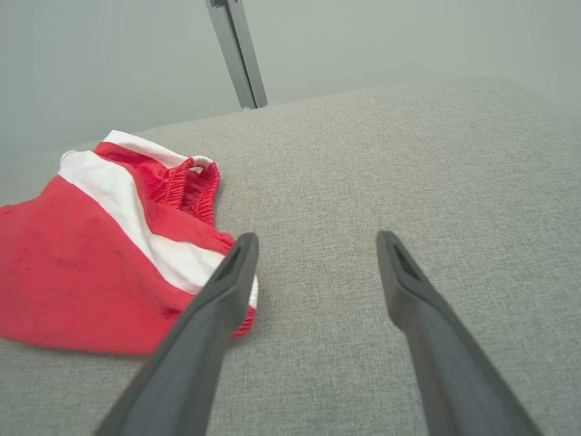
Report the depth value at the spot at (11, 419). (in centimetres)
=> roughly 18.5 centimeters
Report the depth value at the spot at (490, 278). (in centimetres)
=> roughly 18.3 centimeters
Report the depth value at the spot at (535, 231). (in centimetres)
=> roughly 20.0 centimeters
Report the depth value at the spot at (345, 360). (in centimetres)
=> roughly 17.0 centimeters
